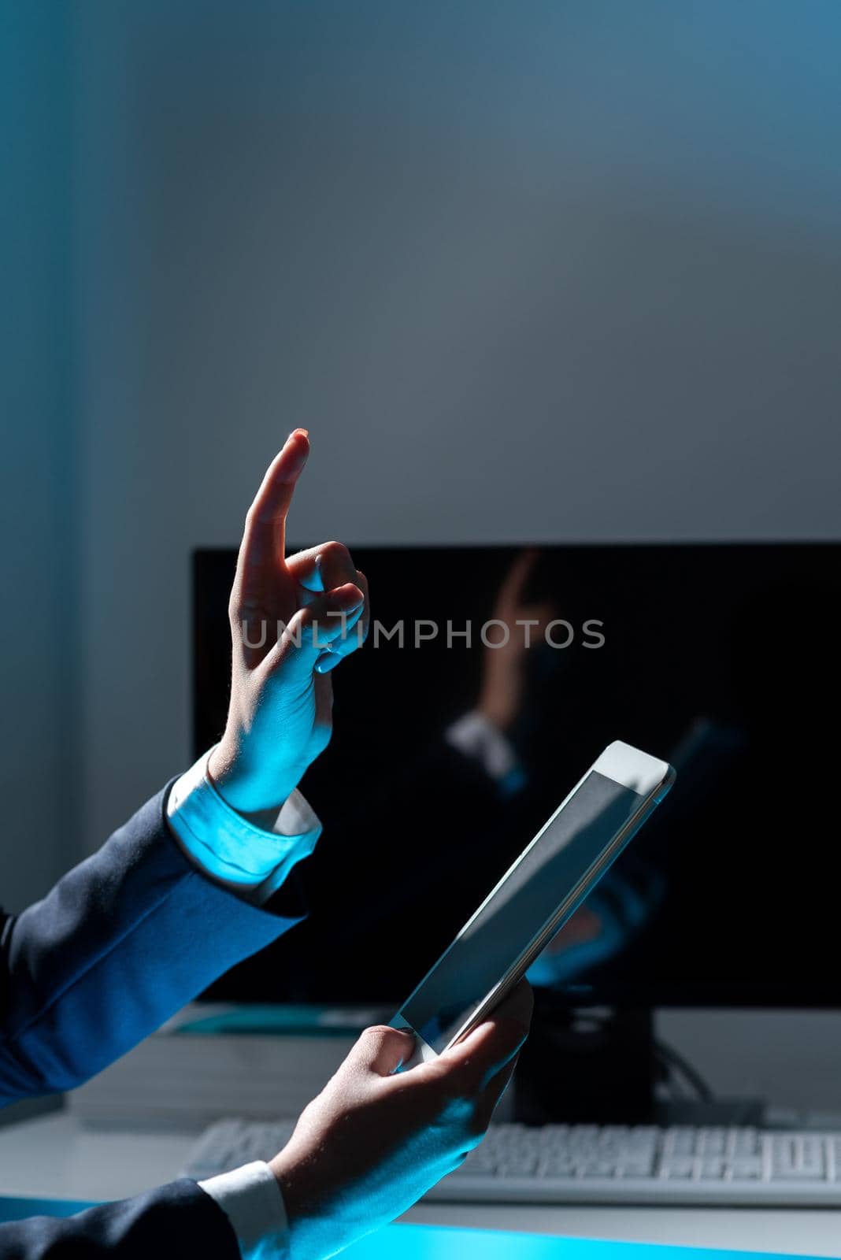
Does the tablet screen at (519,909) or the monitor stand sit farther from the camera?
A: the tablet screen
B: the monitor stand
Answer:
B
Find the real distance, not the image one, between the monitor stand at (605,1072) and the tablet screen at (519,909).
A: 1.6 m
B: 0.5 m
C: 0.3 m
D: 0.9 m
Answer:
B
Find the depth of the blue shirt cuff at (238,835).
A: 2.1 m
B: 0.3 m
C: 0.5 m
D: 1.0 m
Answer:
D
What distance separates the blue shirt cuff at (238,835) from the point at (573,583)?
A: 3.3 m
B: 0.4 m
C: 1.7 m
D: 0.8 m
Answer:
B
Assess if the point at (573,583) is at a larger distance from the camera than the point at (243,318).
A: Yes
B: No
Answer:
B
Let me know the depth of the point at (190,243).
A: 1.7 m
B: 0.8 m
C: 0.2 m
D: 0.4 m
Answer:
A
